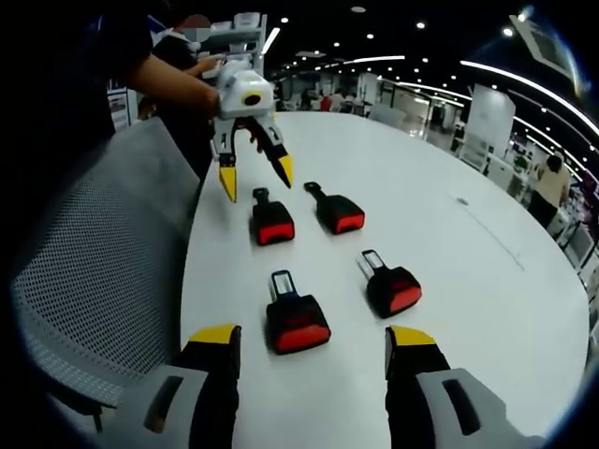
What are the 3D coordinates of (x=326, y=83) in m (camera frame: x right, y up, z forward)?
(0.608, 4.468, 4.711)

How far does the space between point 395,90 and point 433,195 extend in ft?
19.817

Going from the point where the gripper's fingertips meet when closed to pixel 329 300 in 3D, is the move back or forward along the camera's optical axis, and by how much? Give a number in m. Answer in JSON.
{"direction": "forward", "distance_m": 0.078}

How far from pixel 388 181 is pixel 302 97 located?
5926 millimetres

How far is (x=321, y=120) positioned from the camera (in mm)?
1136

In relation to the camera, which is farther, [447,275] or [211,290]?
[447,275]

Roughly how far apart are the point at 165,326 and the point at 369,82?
6567 mm

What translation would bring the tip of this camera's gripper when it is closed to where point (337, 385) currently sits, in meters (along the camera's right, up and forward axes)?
(0.023, -0.071, 0.008)

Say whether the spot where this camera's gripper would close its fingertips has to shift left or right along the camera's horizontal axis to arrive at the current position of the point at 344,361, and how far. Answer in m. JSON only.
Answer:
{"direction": "right", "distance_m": 0.032}

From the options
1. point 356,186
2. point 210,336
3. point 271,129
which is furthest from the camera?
point 356,186

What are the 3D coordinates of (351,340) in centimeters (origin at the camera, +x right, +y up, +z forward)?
(4.4, -10.4, 16.8)

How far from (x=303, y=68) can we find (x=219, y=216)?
639.0cm

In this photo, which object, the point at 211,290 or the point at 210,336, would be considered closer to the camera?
the point at 210,336

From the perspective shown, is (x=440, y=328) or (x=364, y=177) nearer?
(x=440, y=328)

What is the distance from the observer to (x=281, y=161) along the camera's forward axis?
0.271m

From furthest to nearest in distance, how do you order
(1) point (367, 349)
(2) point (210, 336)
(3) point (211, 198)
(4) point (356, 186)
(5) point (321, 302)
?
(4) point (356, 186) > (3) point (211, 198) > (5) point (321, 302) > (1) point (367, 349) > (2) point (210, 336)

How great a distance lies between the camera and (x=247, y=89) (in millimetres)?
201

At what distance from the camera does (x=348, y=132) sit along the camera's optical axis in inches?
34.22

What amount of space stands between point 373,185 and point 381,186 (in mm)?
18

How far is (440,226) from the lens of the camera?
1.041 feet

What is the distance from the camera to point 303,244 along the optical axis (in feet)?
0.876

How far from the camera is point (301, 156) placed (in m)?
0.536

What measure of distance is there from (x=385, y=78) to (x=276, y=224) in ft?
21.257

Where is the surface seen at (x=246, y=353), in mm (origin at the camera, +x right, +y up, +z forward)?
(-54, -111, 153)

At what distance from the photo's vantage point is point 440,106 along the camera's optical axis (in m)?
3.673

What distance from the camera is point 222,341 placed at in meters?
0.079

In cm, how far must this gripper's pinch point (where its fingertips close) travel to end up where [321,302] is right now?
7.7
